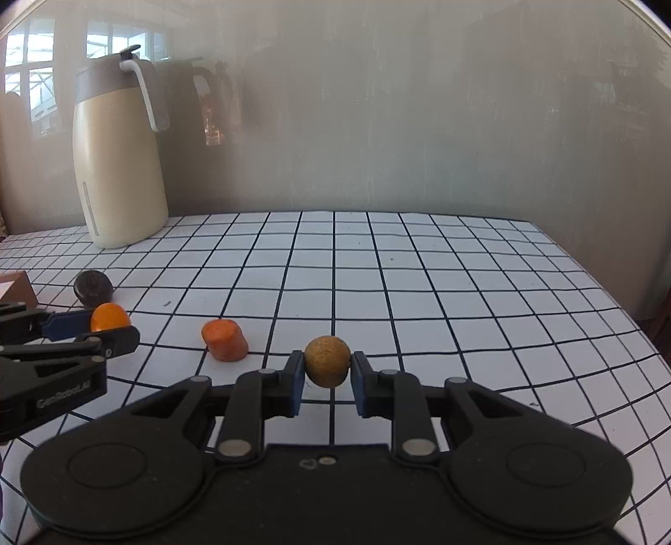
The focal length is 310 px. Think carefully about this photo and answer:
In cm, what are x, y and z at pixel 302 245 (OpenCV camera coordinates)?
(-2.9, -4.6, 36.1)

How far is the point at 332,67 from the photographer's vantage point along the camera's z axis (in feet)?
1.21

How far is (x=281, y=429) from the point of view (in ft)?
0.55

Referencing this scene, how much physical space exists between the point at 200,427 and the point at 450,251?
0.34 metres

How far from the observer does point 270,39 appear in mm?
343

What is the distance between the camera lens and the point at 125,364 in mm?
202

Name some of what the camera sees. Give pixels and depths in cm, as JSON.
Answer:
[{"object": "tan fruit", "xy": [326, 367], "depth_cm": 13.3}]

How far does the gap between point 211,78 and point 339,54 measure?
0.19 m

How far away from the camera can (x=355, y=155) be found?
1.436ft

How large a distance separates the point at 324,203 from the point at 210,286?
0.830 ft

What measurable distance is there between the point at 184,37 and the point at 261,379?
1.684 feet

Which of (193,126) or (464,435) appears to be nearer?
(464,435)

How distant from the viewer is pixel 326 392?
0.630 feet

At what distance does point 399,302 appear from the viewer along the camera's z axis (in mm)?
272

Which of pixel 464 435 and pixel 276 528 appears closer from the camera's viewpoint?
pixel 276 528

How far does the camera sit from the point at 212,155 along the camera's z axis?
438mm

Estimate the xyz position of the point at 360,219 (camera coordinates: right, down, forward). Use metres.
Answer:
(0.045, -0.092, 0.429)

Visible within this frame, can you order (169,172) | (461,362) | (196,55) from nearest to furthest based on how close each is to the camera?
(461,362) → (196,55) → (169,172)
